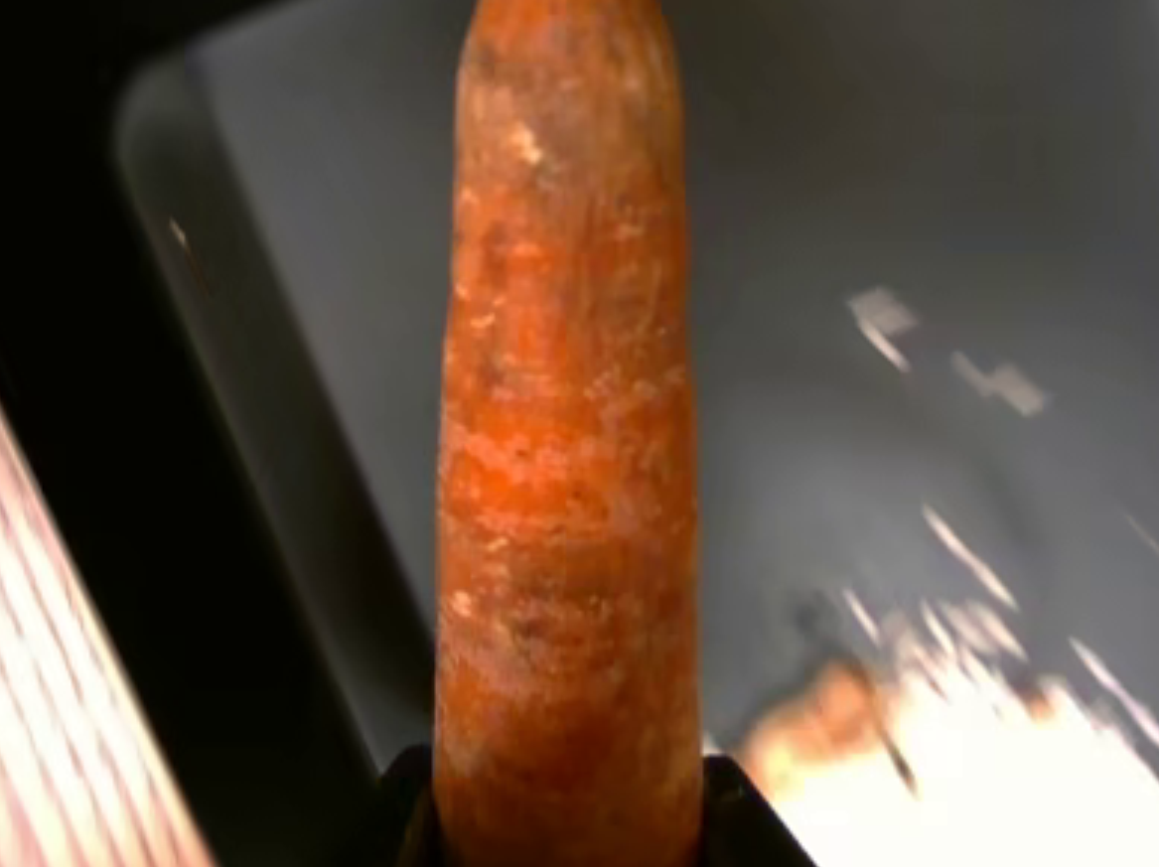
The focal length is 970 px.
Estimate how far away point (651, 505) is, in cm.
7.5
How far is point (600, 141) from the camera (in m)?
0.071
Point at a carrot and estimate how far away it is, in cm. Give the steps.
Pixel: (570, 460)
Opposite edges: (442, 455), (692, 455)
Size in the image = 692 - 442 = 250 px
Physical size: about 2.0 cm
Depth = focal length * physical size / size in the image = 970 * 2.0 / 250 = 7.8 cm
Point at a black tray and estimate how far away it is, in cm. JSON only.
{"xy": [34, 10], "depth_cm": 13.5}
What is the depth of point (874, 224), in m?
0.152
